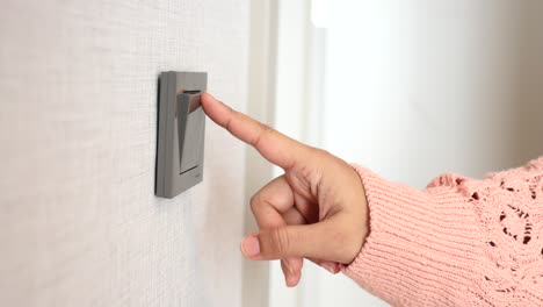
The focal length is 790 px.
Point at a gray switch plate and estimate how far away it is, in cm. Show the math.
Pixel: (180, 131)
Edges: (173, 197), (183, 72)
Span in the image = √((183 − 173)² + (197 − 72)²) = 125 px
Actual span ≈ 8.6 cm
Depth = focal length × actual span / span in the image = 790 × 8.6 / 125 = 54.4 cm
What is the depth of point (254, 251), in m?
0.58
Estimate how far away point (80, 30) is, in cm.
41.8
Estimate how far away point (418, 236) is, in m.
0.61
